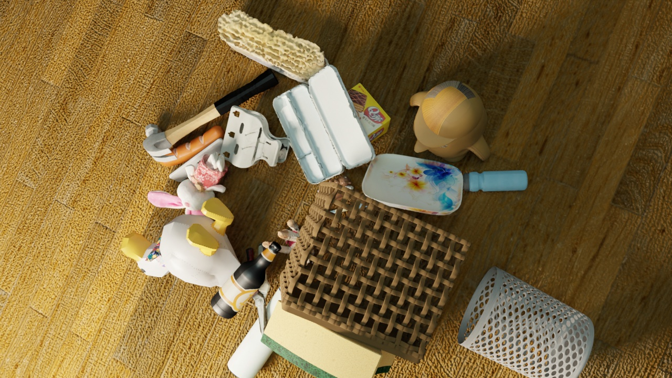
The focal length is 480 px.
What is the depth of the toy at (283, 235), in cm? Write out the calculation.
Edge pixels: (261, 247), (293, 219)
Real size across the view ≈ 8.8 cm
Apparent size = √((293 - 261)² + (247 - 219)²) = 43 px
Depth = focal length × real size / apparent size = 480 × 8.8 / 43 = 98.2 cm
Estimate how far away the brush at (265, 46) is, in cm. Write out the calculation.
Edge pixels: (217, 19), (325, 66)
Real size across the view ≈ 26.1 cm
Apparent size = √((325 - 217)² + (66 - 19)²) = 118 px
Depth = focal length × real size / apparent size = 480 × 26.1 / 118 = 106.2 cm
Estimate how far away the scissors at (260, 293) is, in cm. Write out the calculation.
Edge pixels: (252, 248), (263, 333)
Real size across the view ≈ 17.8 cm
Apparent size = √((263 - 252)² + (333 - 248)²) = 86 px
Depth = focal length × real size / apparent size = 480 × 17.8 / 86 = 99.3 cm
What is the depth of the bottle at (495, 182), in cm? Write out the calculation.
Edge pixels: (463, 182), (528, 180)
Real size across the view ≈ 12.9 cm
Apparent size = √((528 - 463)² + (182 - 180)²) = 65 px
Depth = focal length × real size / apparent size = 480 × 12.9 / 65 = 95.3 cm
